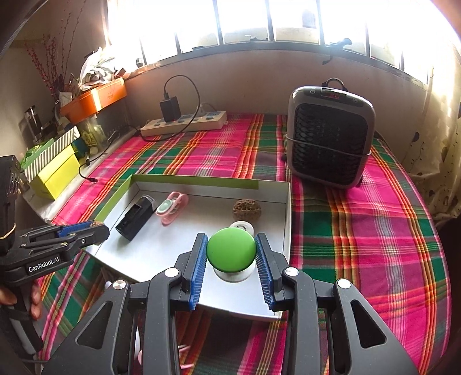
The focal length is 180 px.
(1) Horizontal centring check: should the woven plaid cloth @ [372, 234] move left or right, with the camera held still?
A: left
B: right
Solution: A
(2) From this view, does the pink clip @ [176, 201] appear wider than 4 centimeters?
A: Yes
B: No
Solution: B
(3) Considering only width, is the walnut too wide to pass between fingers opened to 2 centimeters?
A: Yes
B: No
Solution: A
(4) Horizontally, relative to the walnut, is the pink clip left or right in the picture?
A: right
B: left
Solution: B
